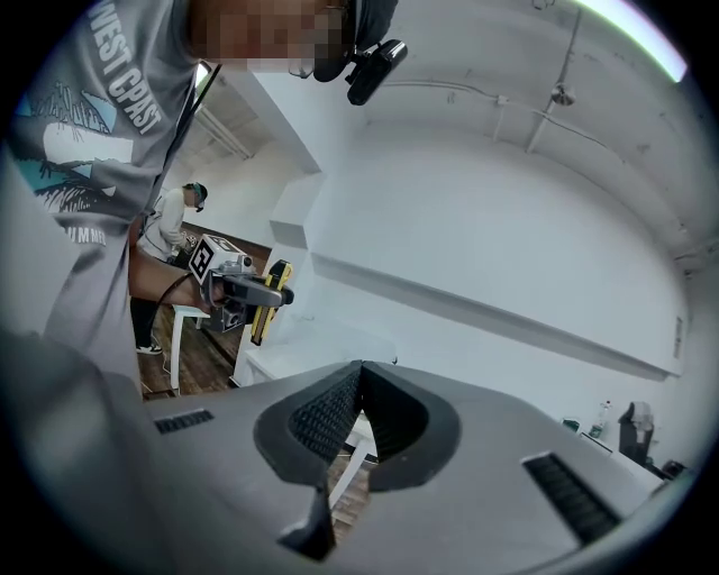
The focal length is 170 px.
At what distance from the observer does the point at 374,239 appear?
1.083 m

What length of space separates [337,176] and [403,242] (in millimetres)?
769

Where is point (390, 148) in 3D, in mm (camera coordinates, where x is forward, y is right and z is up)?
(1204, 247, 1142)

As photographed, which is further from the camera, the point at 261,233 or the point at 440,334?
the point at 261,233

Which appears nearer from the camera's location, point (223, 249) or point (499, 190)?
point (223, 249)

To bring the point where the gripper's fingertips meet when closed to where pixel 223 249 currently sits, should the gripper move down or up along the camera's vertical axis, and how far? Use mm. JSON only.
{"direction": "up", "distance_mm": 110}

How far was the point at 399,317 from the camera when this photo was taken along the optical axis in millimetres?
1082

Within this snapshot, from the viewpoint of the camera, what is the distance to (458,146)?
1047mm

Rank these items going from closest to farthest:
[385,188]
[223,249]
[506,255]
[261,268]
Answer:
[223,249], [506,255], [385,188], [261,268]

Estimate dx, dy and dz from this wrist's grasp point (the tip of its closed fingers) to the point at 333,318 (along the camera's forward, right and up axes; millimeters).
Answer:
(1102, -196, -197)

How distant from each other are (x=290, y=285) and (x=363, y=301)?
54.2cm

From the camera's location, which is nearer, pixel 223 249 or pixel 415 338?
pixel 223 249

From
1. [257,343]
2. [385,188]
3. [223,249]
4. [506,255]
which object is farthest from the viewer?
[385,188]

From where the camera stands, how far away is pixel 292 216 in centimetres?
111.3

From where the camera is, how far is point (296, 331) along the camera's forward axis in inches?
50.03

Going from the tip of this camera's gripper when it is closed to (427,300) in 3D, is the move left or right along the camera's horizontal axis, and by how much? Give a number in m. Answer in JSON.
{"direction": "right", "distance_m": 0.435}

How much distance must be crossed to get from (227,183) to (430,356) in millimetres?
3326

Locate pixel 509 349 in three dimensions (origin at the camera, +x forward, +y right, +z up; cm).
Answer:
(84.2, 94.8, -42.2)

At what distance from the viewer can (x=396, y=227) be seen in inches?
41.73

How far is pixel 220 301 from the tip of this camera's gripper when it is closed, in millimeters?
278

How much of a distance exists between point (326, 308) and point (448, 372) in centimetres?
94.4

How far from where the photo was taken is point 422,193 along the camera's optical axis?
1.055 metres

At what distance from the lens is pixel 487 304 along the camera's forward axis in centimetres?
83.2

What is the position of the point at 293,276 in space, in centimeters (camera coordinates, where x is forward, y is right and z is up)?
(118.9, -49.0, 5.2)

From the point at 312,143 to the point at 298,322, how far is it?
1.333 m

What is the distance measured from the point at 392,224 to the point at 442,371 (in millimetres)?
1002

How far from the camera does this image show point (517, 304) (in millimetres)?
775
